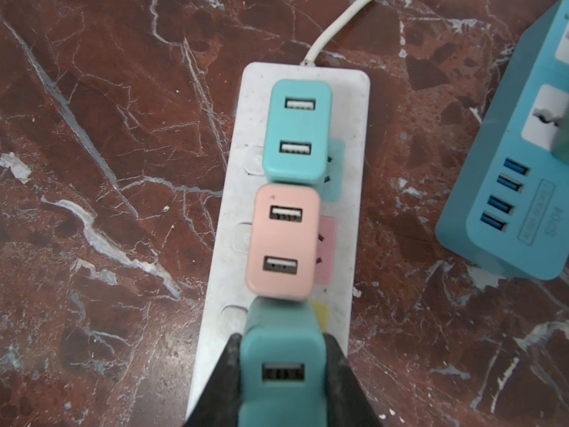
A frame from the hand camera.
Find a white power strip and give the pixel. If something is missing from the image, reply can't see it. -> [355, 124]
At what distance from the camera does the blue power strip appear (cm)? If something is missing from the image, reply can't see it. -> about 13.5 cm
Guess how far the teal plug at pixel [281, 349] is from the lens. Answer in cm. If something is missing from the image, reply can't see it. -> about 7.7 cm
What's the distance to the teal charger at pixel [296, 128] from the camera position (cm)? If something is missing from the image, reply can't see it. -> about 10.5 cm
